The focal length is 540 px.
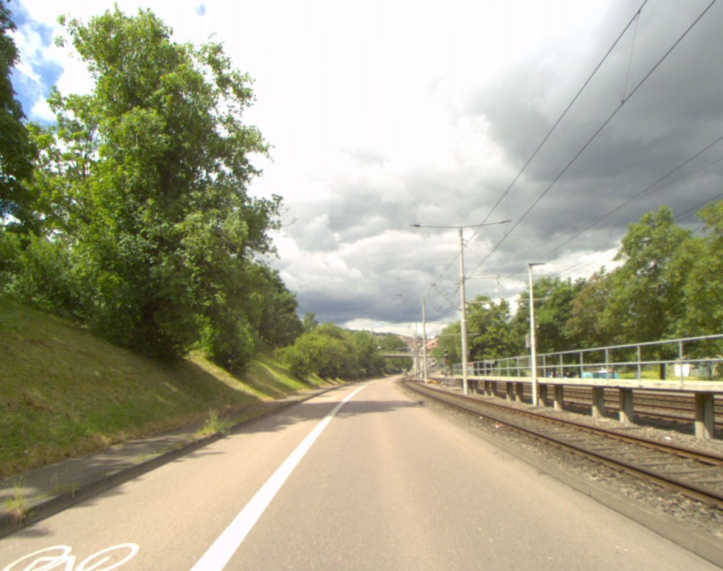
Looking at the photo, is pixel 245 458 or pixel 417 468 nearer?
pixel 417 468

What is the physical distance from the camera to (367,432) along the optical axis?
1449 cm

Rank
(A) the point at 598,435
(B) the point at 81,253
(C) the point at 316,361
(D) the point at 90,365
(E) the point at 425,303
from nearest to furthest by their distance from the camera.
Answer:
(A) the point at 598,435
(D) the point at 90,365
(B) the point at 81,253
(C) the point at 316,361
(E) the point at 425,303

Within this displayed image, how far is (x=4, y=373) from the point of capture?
11.5 m

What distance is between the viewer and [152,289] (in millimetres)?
19812

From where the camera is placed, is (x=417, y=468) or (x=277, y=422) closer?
(x=417, y=468)

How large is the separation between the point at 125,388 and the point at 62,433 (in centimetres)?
561

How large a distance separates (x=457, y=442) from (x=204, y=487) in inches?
241

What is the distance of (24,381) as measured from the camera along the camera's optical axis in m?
11.7

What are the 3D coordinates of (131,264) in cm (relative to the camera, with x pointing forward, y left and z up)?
(1996, 841, 67)

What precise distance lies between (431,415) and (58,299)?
1625cm

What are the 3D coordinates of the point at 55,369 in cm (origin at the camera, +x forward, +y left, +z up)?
(1347, 783, -218)

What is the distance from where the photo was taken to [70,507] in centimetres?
631

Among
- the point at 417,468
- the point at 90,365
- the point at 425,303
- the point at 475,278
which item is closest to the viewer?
the point at 417,468

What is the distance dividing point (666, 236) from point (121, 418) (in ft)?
101

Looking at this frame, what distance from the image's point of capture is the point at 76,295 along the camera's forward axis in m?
24.5

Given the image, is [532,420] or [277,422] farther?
[277,422]

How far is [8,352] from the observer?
12756 millimetres

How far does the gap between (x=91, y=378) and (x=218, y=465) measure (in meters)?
6.99

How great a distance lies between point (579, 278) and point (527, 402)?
27.1 meters

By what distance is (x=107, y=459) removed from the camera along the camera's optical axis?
32.8ft

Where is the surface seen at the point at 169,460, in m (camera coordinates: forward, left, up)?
(9.68, 3.64, -3.32)

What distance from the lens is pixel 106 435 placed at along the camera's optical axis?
11158 mm
